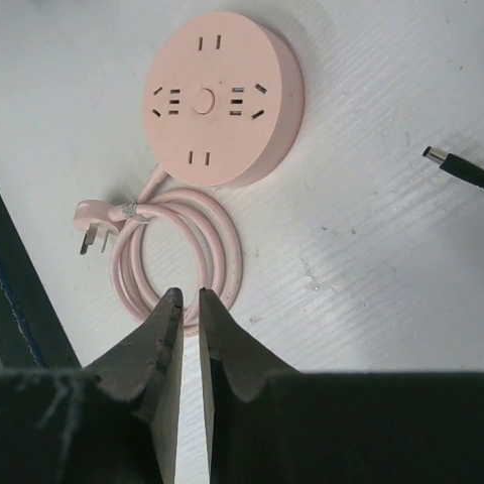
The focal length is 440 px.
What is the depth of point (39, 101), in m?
0.39
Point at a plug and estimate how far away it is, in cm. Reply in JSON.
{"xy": [92, 221], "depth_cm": 32.1}
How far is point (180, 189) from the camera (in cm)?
30.0
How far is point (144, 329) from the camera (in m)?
0.10
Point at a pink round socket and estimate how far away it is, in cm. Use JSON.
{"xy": [225, 85], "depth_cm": 24.2}
